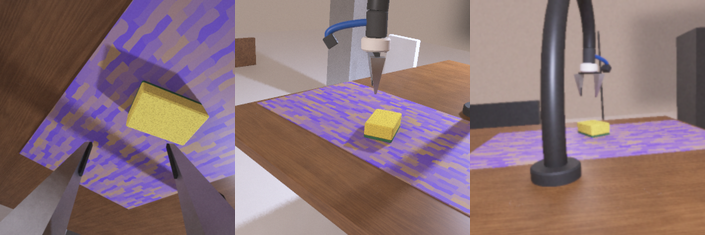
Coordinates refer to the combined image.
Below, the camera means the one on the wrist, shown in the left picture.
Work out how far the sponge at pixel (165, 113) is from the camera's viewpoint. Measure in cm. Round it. 18
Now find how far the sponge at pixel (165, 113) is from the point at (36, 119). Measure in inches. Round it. 9
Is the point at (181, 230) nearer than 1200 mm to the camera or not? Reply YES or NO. YES
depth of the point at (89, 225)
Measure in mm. 628
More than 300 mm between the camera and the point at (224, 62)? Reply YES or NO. NO
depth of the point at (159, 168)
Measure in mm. 309
